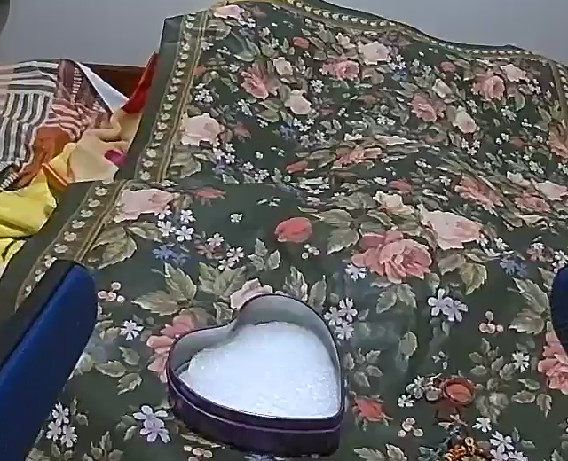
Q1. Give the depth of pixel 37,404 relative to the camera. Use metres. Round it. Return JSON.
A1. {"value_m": 0.09}

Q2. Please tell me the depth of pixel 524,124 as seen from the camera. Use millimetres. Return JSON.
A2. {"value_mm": 800}

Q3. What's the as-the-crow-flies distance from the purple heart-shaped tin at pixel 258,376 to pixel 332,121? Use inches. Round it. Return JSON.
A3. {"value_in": 19}

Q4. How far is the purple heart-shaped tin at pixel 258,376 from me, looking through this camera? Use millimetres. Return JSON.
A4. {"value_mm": 293}

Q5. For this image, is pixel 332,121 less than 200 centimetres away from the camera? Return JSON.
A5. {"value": true}

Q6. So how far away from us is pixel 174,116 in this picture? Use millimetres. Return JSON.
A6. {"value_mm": 652}

